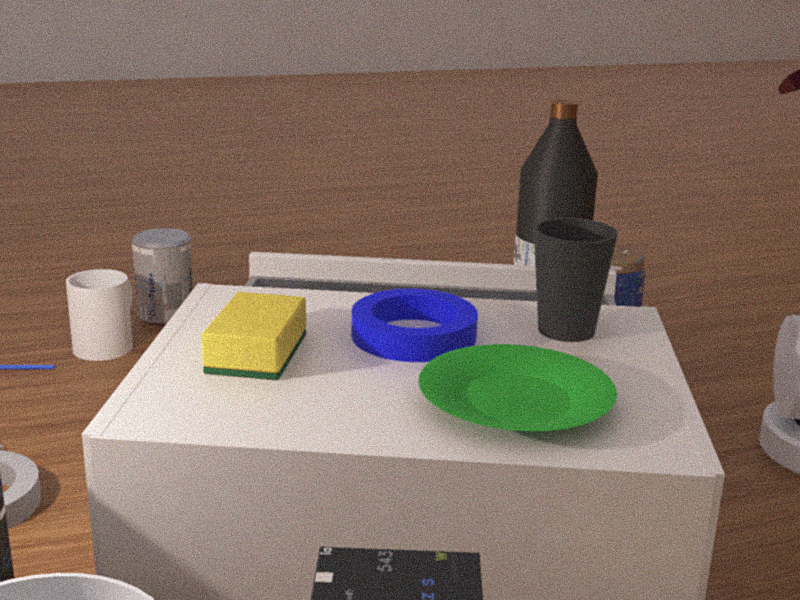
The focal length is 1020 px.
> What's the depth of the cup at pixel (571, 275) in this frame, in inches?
34 inches
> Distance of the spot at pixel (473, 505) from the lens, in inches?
28 inches
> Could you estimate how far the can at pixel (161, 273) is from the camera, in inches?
51 inches
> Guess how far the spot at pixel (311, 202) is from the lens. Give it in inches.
74 inches
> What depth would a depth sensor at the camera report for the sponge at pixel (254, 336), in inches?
31 inches
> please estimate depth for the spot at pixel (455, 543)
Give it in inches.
29 inches
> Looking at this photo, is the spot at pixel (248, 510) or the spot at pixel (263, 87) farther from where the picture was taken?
the spot at pixel (263, 87)
